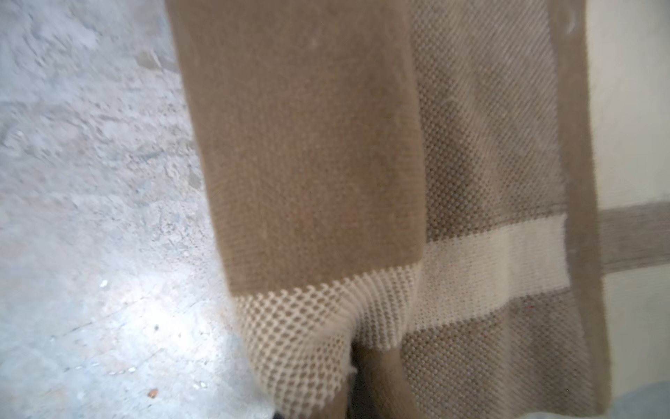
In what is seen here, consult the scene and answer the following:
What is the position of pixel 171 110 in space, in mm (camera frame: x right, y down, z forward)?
(-65, -41, 98)

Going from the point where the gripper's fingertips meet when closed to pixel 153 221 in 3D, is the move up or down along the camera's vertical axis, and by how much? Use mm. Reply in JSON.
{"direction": "up", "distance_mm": 49}

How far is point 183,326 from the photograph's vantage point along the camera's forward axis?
0.321ft

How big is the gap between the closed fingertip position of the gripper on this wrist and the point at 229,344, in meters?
0.04

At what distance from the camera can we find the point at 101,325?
3.67 inches

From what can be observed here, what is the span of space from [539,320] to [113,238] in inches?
7.30

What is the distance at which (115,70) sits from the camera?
0.311ft

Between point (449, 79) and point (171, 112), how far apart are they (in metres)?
0.11

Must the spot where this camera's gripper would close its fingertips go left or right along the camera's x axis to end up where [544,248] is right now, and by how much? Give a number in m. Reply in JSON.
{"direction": "right", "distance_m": 0.094}

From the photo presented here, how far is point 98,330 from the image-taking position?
0.09 m

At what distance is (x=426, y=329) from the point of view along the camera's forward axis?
9.9 centimetres

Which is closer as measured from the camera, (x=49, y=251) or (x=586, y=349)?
(x=49, y=251)

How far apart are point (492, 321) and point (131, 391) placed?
0.15 m

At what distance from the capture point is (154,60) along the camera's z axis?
0.10 metres

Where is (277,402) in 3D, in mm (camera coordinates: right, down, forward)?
(-13, 46, 63)

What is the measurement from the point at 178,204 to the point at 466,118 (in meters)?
0.12

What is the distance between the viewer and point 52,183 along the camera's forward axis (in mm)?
91

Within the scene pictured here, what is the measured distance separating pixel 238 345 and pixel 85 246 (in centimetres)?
7.1

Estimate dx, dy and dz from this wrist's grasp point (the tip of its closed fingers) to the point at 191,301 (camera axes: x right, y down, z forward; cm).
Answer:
(-5.8, -1.8, 0.3)

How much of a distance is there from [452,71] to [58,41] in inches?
6.00

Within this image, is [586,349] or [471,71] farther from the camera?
[586,349]

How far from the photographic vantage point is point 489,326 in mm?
100

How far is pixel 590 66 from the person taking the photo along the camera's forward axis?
0.329ft

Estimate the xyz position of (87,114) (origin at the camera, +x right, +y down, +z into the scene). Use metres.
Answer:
(-0.096, -0.038, 0.093)
